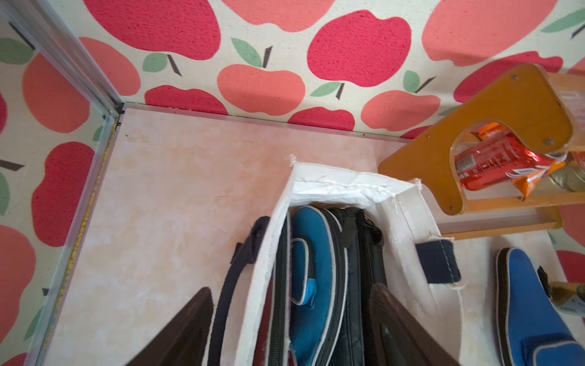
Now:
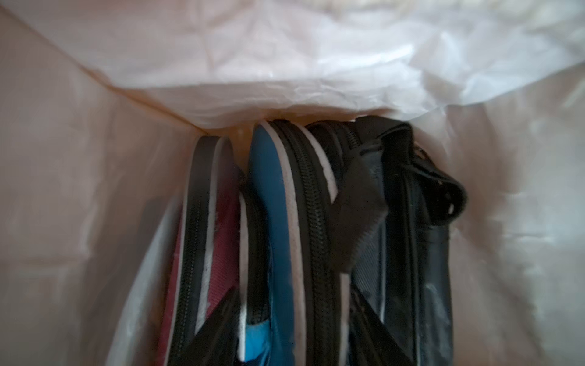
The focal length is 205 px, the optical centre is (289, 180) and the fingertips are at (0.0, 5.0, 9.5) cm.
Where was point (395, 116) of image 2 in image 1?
[359, 206]
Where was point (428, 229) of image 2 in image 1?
[373, 247]
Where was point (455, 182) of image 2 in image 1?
[378, 228]
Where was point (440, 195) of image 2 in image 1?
[375, 234]
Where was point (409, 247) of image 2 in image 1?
[369, 251]
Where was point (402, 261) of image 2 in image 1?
[367, 256]
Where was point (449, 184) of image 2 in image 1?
[380, 230]
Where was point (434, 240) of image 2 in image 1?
[375, 251]
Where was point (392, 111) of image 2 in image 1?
[359, 204]
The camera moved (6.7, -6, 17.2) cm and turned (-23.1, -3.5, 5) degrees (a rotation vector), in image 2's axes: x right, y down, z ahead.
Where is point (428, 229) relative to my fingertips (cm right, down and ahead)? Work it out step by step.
In image 1: (373, 247)
Lens distortion: small, but non-square pixels can throw off triangulation
Estimated depth ≈ 9.1 cm
Right of the camera = (x - centre x) × depth / focal length = (428 - 289) × 9.1 / 205 = 6.2 cm
Down from the camera = (y - centre y) × depth / focal length = (229 - 180) × 9.1 / 205 = 2.2 cm
Offset = (right, down, depth) - fingertips = (6.2, 2.2, 9.1) - (0.0, 5.0, 9.5) = (6.2, -2.8, -0.4) cm
Between the fingers? no
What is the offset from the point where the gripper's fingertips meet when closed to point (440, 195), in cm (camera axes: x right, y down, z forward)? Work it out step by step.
In image 1: (375, 234)
Lens distortion: small, but non-square pixels can throw off triangulation
Estimated depth ≈ 9.1 cm
Right of the camera = (x - centre x) × depth / focal length = (440 - 289) × 9.1 / 205 = 6.7 cm
Down from the camera = (y - centre y) × depth / focal length = (195 - 180) × 9.1 / 205 = 0.7 cm
Offset = (right, down, depth) - fingertips = (6.7, 0.7, 9.1) - (0.0, 5.0, 9.5) = (6.7, -4.3, -0.4) cm
Between the fingers? no
